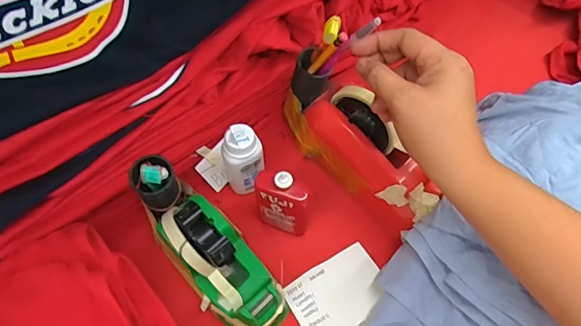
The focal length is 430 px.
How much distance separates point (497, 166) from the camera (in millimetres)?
321

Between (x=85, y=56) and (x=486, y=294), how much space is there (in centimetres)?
44.2

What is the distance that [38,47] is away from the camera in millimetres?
415

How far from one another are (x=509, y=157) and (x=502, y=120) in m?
0.07

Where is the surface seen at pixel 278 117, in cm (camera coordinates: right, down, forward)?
(-1.6, -6.1, 57.6)

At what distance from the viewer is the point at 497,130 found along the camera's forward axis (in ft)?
1.54

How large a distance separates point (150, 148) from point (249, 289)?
0.619ft

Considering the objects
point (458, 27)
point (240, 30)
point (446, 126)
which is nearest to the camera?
point (446, 126)

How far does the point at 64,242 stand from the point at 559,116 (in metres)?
0.53

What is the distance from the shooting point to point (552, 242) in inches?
11.70

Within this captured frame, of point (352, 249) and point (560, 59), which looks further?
point (560, 59)

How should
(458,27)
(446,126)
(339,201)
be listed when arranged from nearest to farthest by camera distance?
(446,126) → (339,201) → (458,27)

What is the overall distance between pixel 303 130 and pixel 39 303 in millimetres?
327

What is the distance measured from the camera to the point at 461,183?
1.070ft

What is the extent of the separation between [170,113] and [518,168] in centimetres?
36.5

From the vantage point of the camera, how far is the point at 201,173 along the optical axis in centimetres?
51.3

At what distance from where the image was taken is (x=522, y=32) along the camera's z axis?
671 millimetres

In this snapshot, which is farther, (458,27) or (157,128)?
(458,27)

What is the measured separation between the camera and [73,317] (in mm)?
399

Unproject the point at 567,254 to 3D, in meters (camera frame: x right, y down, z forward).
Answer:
(0.189, 0.062, 0.292)

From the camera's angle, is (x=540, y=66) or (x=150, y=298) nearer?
(x=150, y=298)

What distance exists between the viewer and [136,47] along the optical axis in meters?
0.44

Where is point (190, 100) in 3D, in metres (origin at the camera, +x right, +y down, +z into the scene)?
(-0.111, -0.070, 0.476)
